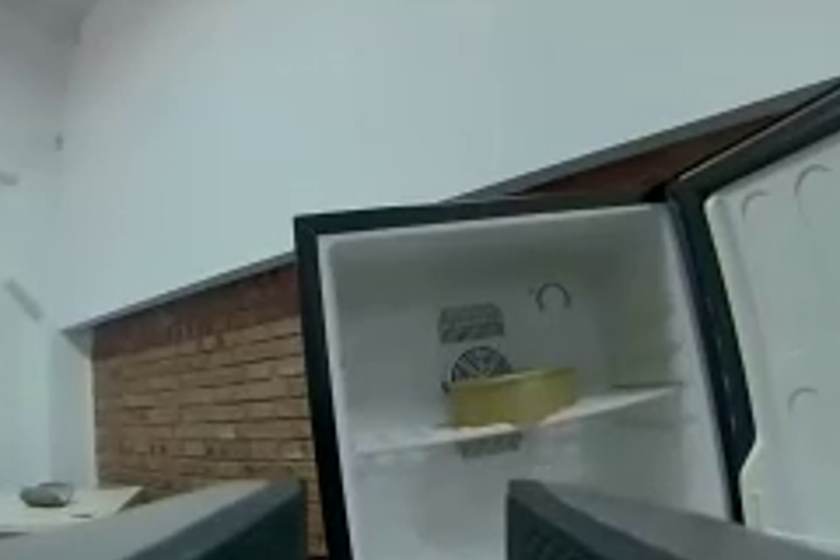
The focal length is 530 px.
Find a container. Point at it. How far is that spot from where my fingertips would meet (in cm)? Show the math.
Where the fingertips would meet: at (372, 477), depth ≈ 10.7 cm
Container: at (509, 386), depth ≈ 50.4 cm
Forward = object depth - fingertip depth = 50.4 - 10.7 = 39.7 cm
Right of the fingertips ≈ 10.9 cm
Down from the fingertips ≈ 10.3 cm
Total distance = √(forward² + right² + down²) = √(39.7² + 10.9² + 10.3²) = 42.4 cm
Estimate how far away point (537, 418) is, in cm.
49.8
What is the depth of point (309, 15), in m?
1.480
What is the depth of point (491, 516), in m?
0.614
